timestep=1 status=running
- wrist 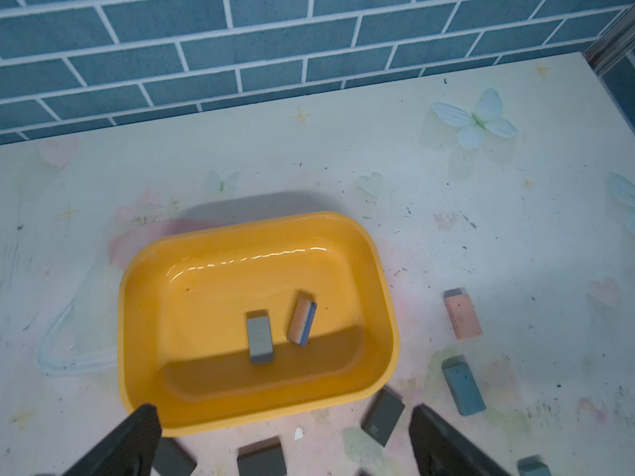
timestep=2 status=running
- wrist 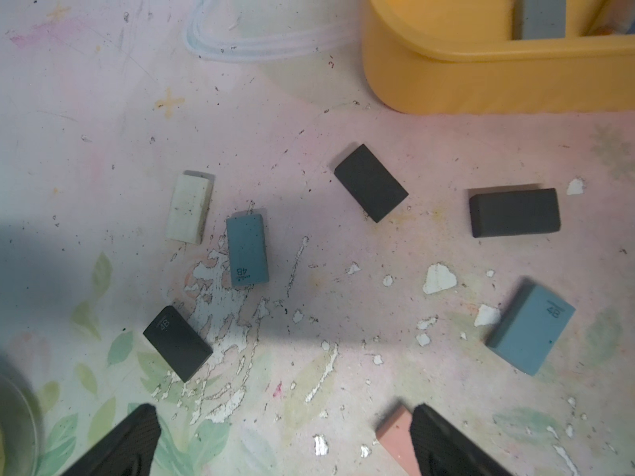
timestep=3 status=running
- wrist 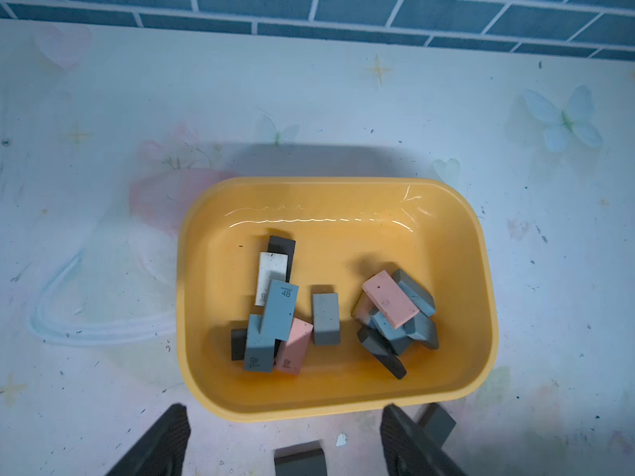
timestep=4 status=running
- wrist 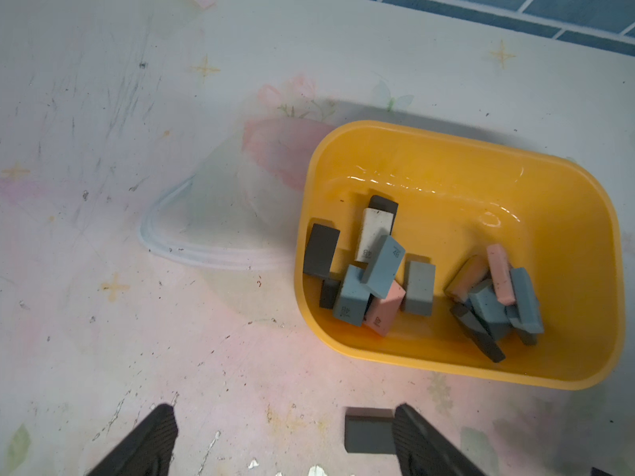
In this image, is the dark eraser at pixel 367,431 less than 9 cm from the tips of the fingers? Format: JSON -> {"value": false}
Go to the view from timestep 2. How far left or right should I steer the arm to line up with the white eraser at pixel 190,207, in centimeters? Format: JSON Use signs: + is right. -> {"right_cm": -6.7}
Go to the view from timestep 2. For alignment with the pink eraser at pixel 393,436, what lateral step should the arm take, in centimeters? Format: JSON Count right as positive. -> {"right_cm": 6.3}
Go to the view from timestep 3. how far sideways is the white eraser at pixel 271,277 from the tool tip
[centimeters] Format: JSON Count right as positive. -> {"right_cm": -1.4}
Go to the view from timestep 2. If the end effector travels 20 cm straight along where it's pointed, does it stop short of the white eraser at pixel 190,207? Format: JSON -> {"value": false}
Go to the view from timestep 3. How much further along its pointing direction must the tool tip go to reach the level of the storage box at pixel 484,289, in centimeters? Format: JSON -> {"value_cm": 11.6}
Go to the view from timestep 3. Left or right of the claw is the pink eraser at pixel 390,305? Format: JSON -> {"value": "right"}
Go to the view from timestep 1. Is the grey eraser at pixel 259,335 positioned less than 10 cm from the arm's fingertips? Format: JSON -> {"value": false}
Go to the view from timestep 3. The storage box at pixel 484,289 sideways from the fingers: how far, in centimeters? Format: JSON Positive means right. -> {"right_cm": 15.9}
